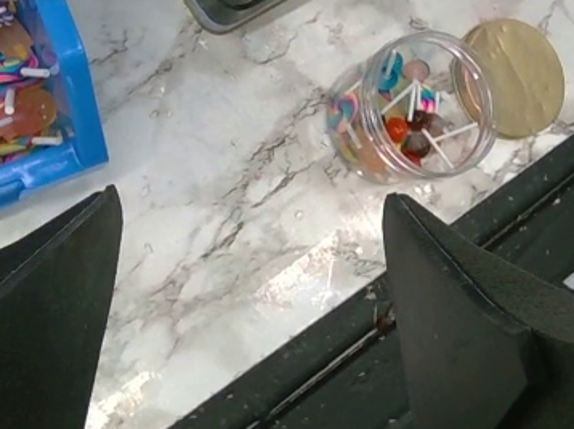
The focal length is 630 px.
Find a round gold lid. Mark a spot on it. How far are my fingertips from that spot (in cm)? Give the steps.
Where the fingertips would meet: pixel (251, 207), depth ≈ 14.9 cm
Round gold lid: pixel (518, 56), depth ≈ 43.3 cm
Forward = object depth - fingertip depth = 43.3 - 14.9 = 28.4 cm
Right of the fingertips ≈ 17.2 cm
Down from the fingertips ≈ -6.8 cm
Distance = √(forward² + right² + down²) = √(28.4² + 17.2² + (-6.8)²) = 33.9 cm
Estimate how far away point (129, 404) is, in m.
0.324
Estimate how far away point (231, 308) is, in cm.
35.0
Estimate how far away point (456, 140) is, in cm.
41.3
